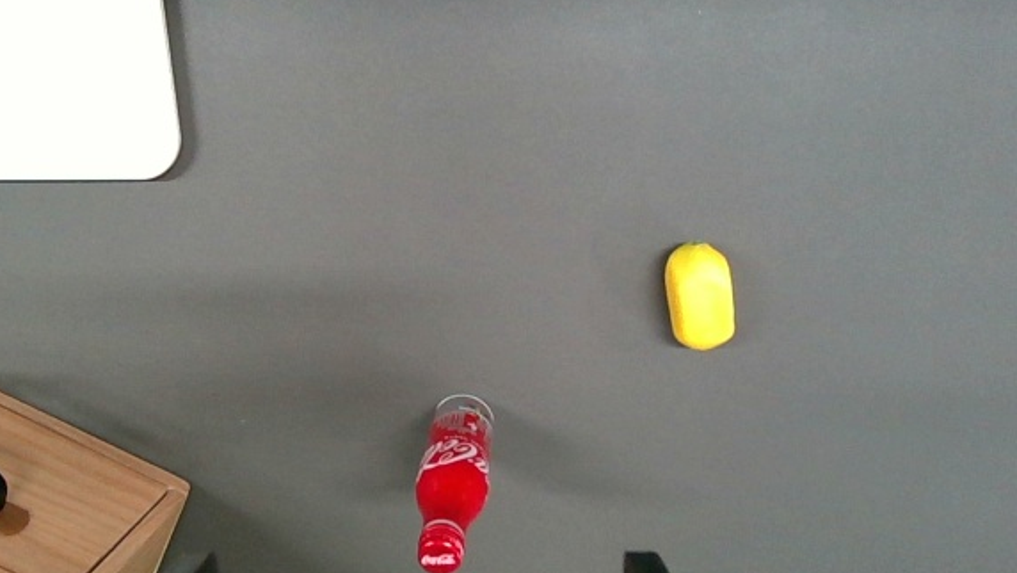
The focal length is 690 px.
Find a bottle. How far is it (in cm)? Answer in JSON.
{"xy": [454, 467], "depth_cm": 47.2}
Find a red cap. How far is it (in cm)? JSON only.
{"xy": [441, 538], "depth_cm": 41.5}
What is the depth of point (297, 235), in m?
0.547
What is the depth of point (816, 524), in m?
0.589
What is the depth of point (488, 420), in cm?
56.8
